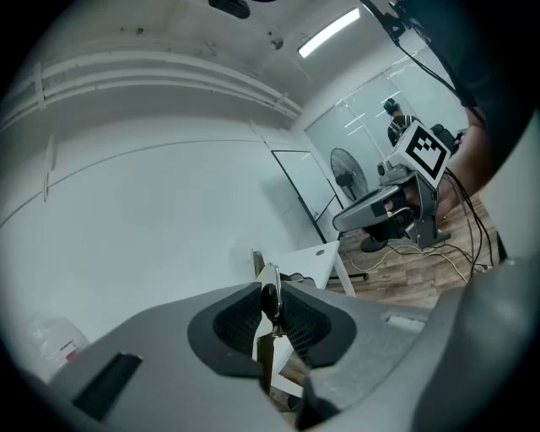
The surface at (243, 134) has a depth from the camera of 167 cm.
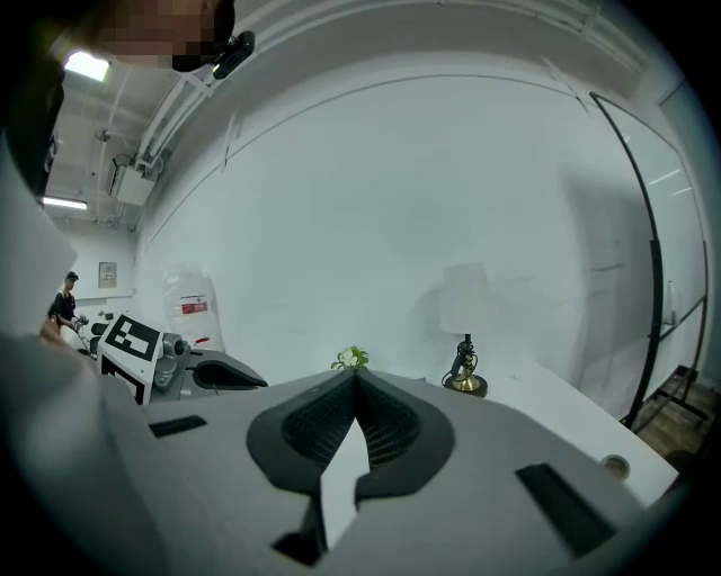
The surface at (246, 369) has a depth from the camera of 19 cm.
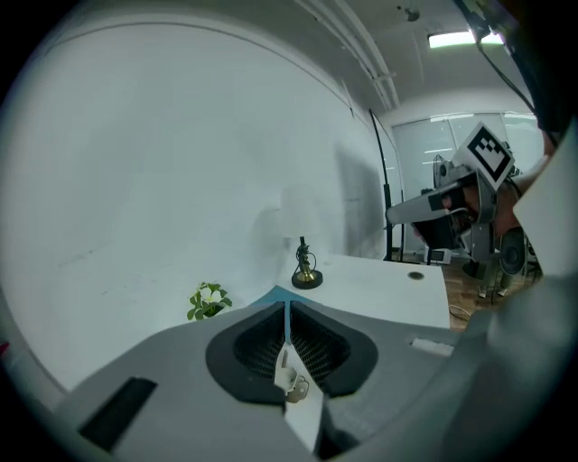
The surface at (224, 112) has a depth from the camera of 40 cm.
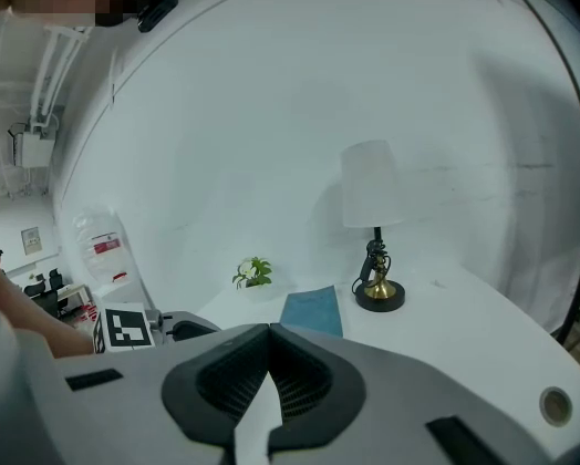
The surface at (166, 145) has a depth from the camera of 59 cm.
